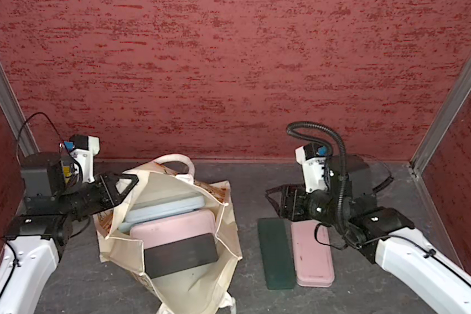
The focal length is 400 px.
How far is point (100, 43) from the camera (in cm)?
96.2
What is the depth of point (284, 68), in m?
1.01
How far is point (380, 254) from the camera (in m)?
0.59
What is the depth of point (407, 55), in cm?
99.1
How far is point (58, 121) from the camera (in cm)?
115.8
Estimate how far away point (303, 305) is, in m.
0.94
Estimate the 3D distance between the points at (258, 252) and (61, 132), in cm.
67.2
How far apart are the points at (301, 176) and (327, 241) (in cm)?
34.4
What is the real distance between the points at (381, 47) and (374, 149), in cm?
34.3
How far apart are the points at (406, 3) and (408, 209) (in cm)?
53.6
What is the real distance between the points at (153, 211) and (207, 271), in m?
0.19
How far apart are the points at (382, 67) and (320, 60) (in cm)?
16.3
